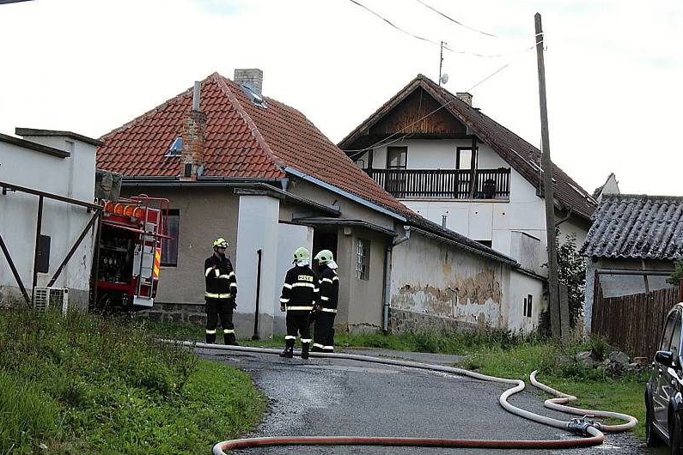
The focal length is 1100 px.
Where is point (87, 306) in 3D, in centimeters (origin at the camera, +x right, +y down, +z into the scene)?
(-416, 129, 1792)

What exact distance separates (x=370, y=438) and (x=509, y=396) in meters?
4.89

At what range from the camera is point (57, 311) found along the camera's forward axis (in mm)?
13163

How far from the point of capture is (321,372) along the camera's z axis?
50.8ft

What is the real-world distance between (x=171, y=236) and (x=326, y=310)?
6.49m

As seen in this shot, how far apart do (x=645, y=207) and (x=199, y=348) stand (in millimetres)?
12602

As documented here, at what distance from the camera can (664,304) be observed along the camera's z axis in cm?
1625

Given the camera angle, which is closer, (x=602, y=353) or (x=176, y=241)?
(x=602, y=353)

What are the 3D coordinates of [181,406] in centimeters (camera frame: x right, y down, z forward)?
(-145, 162, 993)

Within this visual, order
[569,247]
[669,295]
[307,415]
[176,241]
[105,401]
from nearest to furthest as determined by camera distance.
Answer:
[105,401] → [307,415] → [669,295] → [176,241] → [569,247]

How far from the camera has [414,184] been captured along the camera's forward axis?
40.0 metres

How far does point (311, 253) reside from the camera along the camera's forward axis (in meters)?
23.9

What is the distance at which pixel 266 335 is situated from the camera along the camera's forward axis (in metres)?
22.7

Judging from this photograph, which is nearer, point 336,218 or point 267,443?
point 267,443

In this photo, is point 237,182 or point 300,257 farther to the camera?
point 237,182

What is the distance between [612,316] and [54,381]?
13.7 meters

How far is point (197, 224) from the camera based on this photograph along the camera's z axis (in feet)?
77.7

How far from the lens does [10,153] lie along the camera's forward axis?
52.8 ft

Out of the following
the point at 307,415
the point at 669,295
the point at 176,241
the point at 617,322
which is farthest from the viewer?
the point at 176,241

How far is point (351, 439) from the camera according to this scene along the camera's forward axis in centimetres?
955

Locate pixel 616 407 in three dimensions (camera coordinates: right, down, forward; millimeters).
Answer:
(3443, 2254, 13720)

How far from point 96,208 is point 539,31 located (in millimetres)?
11435

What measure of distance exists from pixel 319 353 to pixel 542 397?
5052 millimetres
